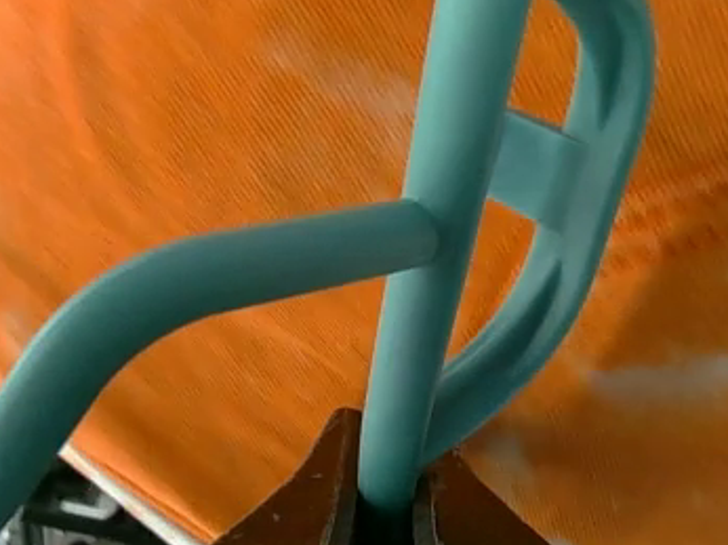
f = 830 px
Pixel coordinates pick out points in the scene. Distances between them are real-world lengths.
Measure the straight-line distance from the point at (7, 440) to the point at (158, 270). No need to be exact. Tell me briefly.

Straight line: 24 millimetres.

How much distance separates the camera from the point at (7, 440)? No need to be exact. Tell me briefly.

Close to 85 millimetres.

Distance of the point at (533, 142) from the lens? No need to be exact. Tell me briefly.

About 100 millimetres from the camera.

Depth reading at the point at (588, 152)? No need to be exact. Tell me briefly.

Close to 101 millimetres.

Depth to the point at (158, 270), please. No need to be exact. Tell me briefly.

Maybe 83 millimetres.

